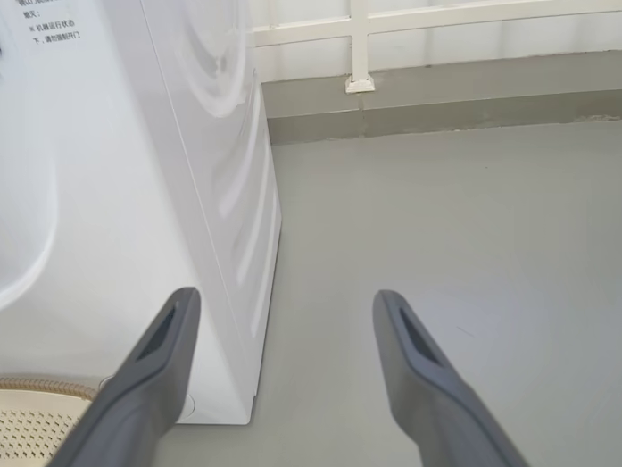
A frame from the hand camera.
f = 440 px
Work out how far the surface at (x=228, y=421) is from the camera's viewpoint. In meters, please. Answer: 0.496 meters
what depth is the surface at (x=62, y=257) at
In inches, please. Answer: 13.2 inches
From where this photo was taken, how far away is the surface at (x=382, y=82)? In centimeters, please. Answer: 112.2 centimeters
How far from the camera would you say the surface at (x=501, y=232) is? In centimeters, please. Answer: 74.8 centimeters
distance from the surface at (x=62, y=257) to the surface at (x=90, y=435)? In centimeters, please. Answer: 31.8 centimeters
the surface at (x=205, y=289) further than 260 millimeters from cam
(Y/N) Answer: Y
